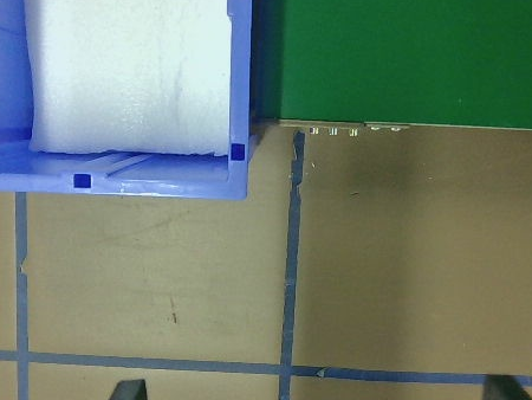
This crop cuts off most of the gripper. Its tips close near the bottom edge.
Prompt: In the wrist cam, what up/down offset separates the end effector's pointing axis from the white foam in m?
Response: up 0.157

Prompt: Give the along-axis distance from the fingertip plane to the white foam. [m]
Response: 0.282

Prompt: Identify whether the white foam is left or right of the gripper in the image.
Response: left

